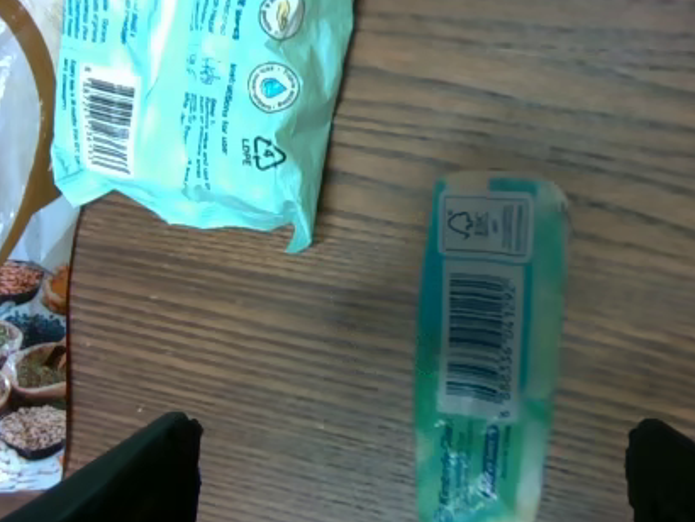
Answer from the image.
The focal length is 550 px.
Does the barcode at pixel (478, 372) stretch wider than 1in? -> No.
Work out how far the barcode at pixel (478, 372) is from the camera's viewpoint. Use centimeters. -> 11.0cm.
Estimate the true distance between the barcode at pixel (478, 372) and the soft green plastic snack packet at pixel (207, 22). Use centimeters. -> 10.6cm.
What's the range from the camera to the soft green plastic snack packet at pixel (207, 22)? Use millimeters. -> 135mm.
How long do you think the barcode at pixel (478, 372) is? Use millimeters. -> 31mm.
